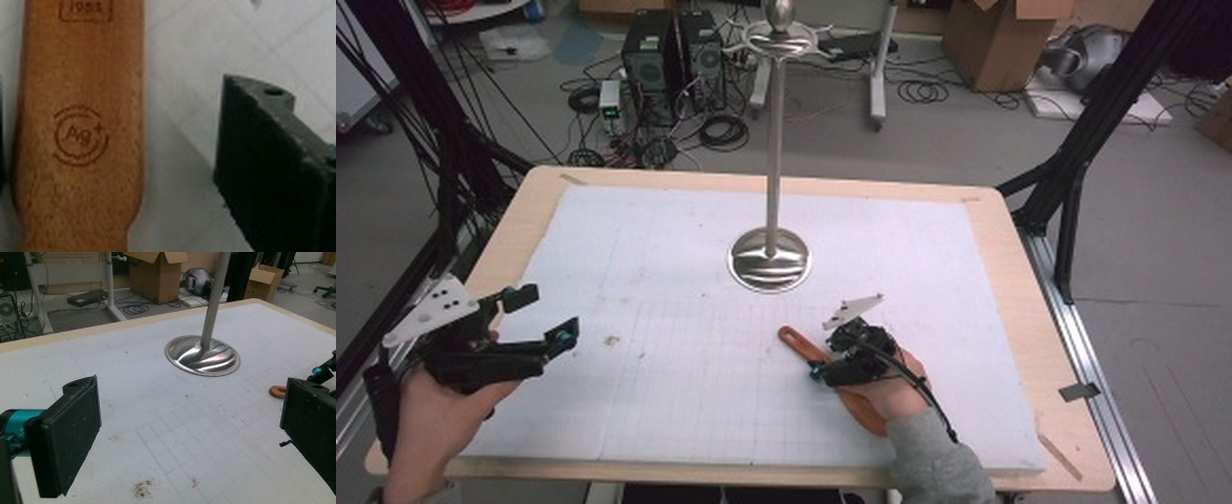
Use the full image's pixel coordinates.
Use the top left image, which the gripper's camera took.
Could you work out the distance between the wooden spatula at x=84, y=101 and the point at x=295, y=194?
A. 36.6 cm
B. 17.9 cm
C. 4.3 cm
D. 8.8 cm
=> C
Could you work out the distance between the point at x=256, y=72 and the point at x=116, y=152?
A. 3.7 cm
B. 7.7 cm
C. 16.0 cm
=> A
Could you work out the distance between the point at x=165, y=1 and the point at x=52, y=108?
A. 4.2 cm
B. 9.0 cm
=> A
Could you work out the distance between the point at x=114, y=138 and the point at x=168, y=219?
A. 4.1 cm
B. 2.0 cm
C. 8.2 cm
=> B
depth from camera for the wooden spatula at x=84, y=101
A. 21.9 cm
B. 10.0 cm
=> B
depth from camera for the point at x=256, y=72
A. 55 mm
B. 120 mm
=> B
